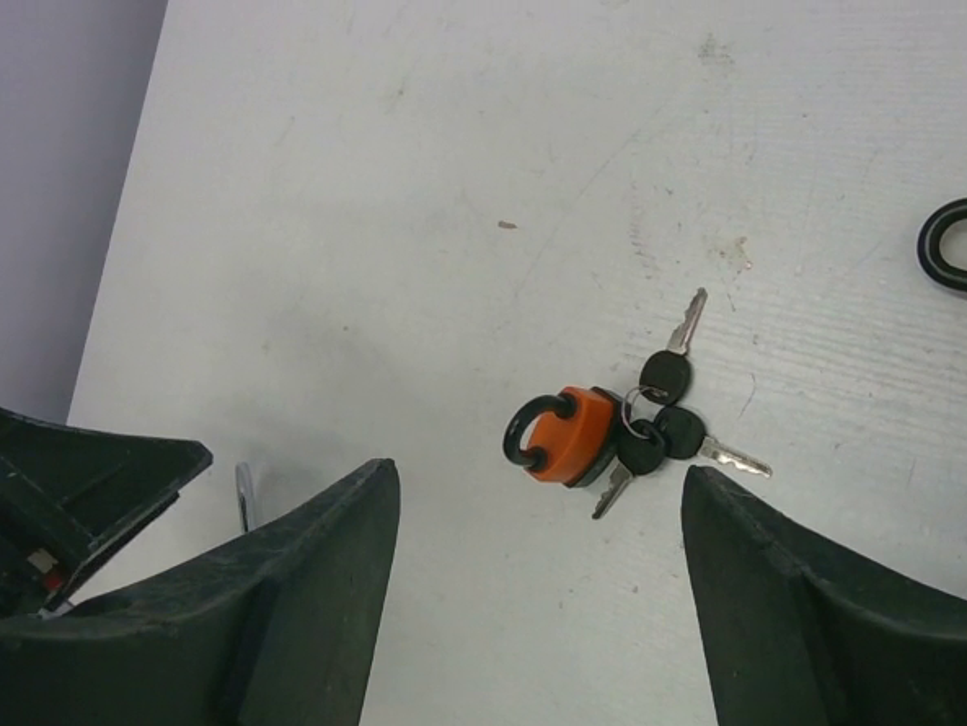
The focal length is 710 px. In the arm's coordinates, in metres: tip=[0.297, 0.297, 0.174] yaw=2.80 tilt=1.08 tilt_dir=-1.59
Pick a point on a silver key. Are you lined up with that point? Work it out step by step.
Silver key: pixel (680, 341)
Going straight down, the gripper lands at: (754, 477)
Gap right in the image ≈ -0.031 m
Gap up in the image ≈ 0.060 m
Image right, in the arm's axes = (cos(yaw), sin(yaw)) = (cos(2.80), sin(2.80)) = (-0.942, 0.335)
Image up, in the arm's axes = (-sin(yaw), cos(yaw)) = (-0.335, -0.942)
Move = gap right × image right + gap up × image up = -0.031 × (-0.942, 0.335) + 0.060 × (-0.335, -0.942) = (0.009, -0.067) m
New position = tip + move = (0.297, 0.297) + (0.009, -0.067) = (0.306, 0.230) m
Length of the move = √(0.009² + (-0.067)²) = 0.068 m
Lined up (within 0.02 m)? 0.068 ≥ 0.02, so no
